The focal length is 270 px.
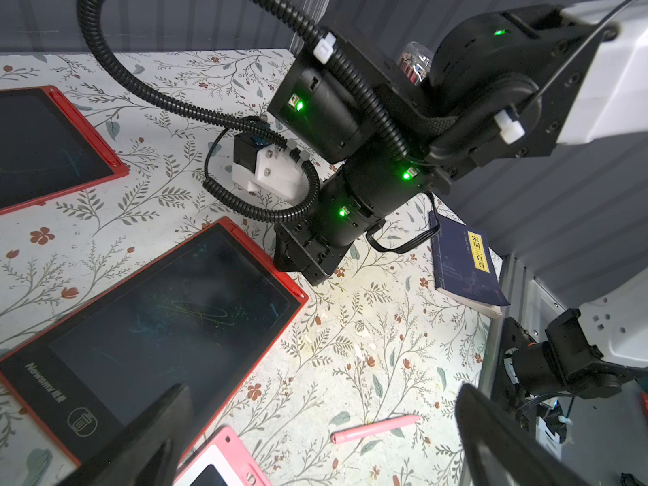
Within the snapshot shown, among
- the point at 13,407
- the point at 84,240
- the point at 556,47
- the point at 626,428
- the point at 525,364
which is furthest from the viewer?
the point at 626,428

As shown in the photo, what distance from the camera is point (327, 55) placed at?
140 millimetres

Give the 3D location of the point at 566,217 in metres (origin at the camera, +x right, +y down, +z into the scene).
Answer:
(0.499, -0.050, 0.566)

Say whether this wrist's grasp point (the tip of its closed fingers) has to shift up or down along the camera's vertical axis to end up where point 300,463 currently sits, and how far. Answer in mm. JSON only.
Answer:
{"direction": "down", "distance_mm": 137}

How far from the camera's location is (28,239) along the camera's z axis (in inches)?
9.44

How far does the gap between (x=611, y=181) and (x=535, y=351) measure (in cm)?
35.2

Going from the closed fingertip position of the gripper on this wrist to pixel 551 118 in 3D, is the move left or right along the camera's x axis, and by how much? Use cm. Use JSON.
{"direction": "right", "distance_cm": 11.7}

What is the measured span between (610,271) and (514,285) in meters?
0.182

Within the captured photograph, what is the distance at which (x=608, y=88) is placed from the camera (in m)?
0.129

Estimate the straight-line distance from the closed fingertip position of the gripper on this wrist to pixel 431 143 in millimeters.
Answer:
131

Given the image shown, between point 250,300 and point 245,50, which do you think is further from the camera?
point 245,50

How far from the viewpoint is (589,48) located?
0.123 meters

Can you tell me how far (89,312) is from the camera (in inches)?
9.09

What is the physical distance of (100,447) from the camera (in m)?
0.194

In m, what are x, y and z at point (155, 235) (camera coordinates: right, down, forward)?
(-0.182, -0.008, 0.293)

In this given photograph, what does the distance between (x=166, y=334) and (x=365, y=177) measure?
0.219 meters

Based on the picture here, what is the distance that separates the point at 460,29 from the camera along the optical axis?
16.5 cm

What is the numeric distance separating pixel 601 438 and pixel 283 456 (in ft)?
1.813

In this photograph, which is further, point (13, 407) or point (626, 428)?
point (626, 428)

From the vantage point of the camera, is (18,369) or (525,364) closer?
(18,369)

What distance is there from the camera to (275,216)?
20.9 cm

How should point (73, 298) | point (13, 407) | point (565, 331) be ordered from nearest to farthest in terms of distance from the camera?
1. point (13, 407)
2. point (73, 298)
3. point (565, 331)

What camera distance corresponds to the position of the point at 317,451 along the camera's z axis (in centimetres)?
25.8

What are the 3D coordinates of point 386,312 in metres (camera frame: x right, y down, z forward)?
(0.089, 0.092, 0.386)

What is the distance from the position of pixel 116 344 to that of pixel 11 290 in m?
0.089

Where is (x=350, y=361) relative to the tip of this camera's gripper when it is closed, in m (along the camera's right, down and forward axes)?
(0.032, 0.081, 0.226)

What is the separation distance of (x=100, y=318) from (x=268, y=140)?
0.205 metres
